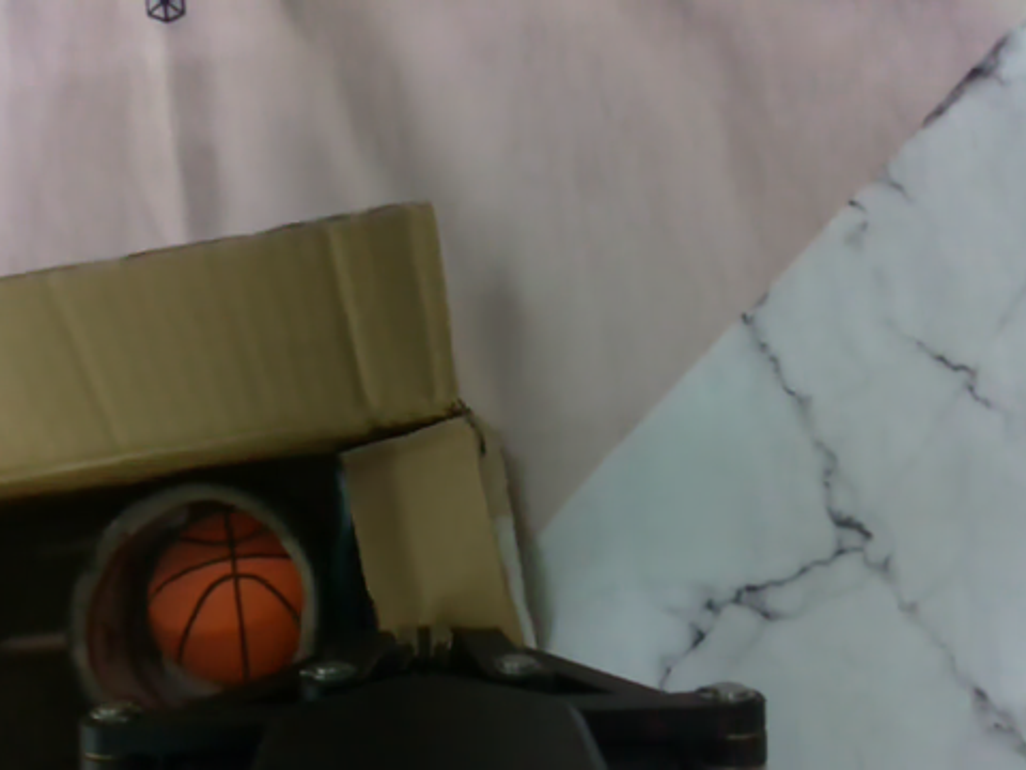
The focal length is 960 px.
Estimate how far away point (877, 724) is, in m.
0.37
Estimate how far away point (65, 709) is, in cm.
37.4
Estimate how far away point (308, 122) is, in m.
0.40
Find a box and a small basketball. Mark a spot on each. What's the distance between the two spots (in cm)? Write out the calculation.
Box: pixel (234, 351), depth ≈ 23.7 cm
Small basketball: pixel (225, 591), depth ≈ 32.8 cm
Offset across the image ≈ 8.2 cm
Depth offset = 32.8 - 23.7 = 9.1 cm
Distance = √(offset across the image² + depth offset²) = √(8.2² + 9.1²) = 12.2 cm
